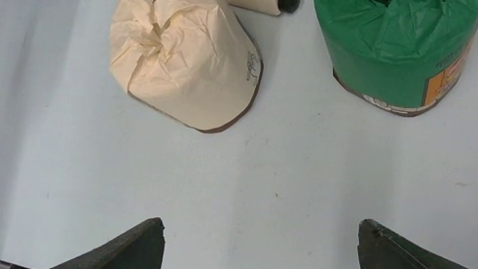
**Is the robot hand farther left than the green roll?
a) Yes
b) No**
a

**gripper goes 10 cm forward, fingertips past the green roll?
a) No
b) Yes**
a

